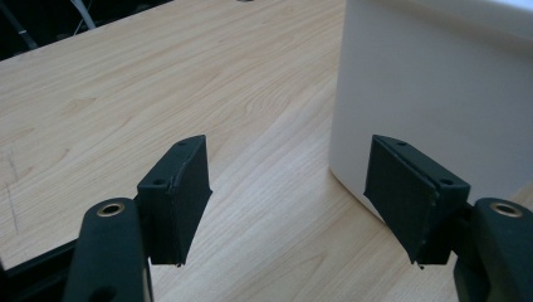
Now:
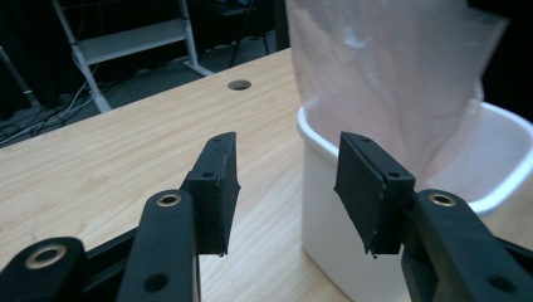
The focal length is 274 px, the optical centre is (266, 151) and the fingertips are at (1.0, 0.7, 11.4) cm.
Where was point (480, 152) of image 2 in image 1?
out of view
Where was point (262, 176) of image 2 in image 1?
[277, 93]
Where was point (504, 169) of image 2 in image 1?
out of view
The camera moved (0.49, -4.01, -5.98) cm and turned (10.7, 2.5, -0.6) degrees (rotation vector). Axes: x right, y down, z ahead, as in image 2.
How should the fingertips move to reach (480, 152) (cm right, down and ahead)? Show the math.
Match in image 1: out of view, so can't triangulate
Depth ≈ 19.6 cm
Right of the camera ≈ 15.5 cm
Down from the camera ≈ 0.1 cm
Offset = (right, down, depth) − fingertips = (15.5, 0.1, 19.6) − (1.0, 0.7, 11.4) = (14.5, -0.6, 8.2) cm
Between the fingers? no
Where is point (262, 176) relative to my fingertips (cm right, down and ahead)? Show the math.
Match in image 1: (277, 93)
Lens distortion: small
Without the rotation = (277, 93) rotated by (-10.7, -2.5, 0.6) degrees = (265, 145)
Shift in y = 145 − 176 = -31 px
Pixels from centre = 145 − 151 = -6 px
Depth = (focal length × move down − pixels from centre × move ahead) / shift = (274 × (-4.01) − (-6) × (-5.98)) / (-31) = (-1098.74 − 35.88) / (-31) = -1134.62 / (-31) = 36.6 cm
Right of the camera = (x − centre x) × depth / focal length = (262 − 266) × 36.6 / 274 = -0.5 cm
Down from the camera = (y − centre y) × depth / focal length = (176 − 151) × 36.6 / 274 = 3.3 cm
Offset = (right, down, depth) − fingertips = (-0.5, 3.3, 36.6) − (1.0, 0.7, 11.4) = (-1.5, 2.6, 25.2) cm
Between the fingers? no
